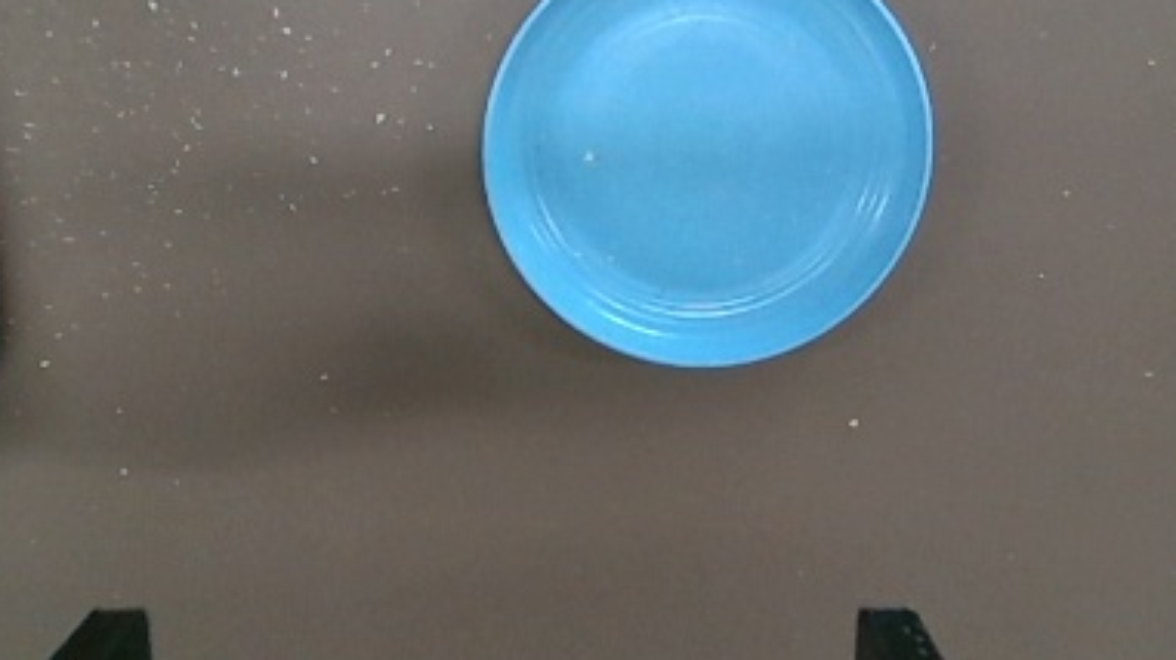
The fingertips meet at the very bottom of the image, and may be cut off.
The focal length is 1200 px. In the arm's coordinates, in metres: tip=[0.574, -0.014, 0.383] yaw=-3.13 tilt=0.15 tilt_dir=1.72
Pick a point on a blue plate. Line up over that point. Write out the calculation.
Blue plate: pixel (708, 121)
Going straight down, the gripper lands at: (541, 120)
Error right in the picture ≈ 0.075 m
Error up in the picture ≈ -0.004 m
Picture right, in the arm's axes = (cos(yaw), sin(yaw)) = (cos(-3.13), sin(-3.13)) = (-1.000, -0.012)
Picture up, in the arm's axes = (-sin(yaw), cos(yaw)) = (0.012, -1.000)
Move = error right * picture right + error up * picture up = 0.075 * (-1.000, -0.012) + (-0.004) * (0.012, -1.000) = (-0.075, 0.003) m
New position = tip + move = (0.574, -0.014) + (-0.075, 0.003) = (0.499, -0.011) m
Distance to move = sqrt((-0.075)^2 + 0.003^2) = 0.075 m
Lined up before the move (within 0.02 m)? 0.075 >= 0.02, so no
